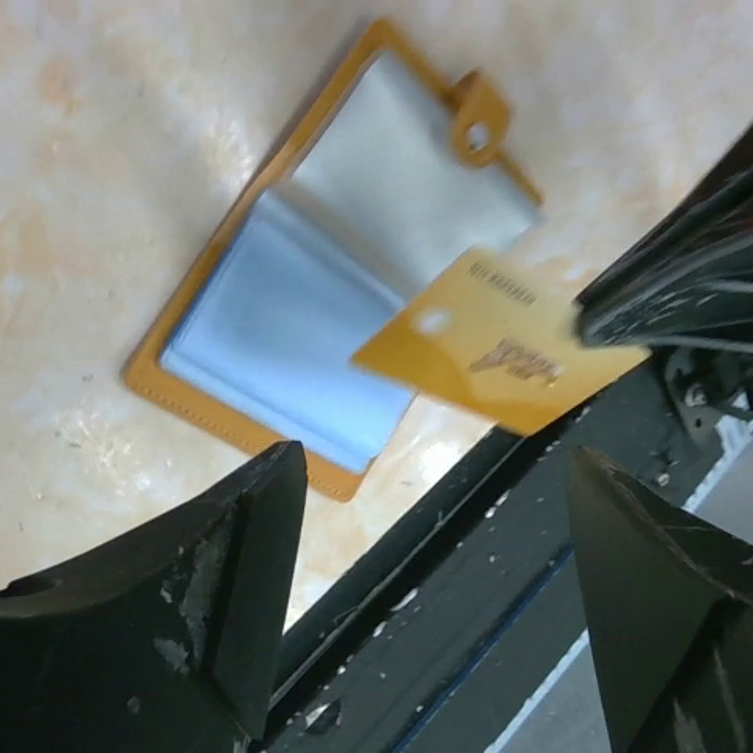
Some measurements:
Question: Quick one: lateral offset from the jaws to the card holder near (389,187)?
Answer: left: 16 mm

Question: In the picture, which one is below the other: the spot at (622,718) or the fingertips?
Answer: the spot at (622,718)

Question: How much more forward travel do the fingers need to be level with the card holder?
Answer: 132 mm

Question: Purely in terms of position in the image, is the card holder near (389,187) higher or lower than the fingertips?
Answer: higher

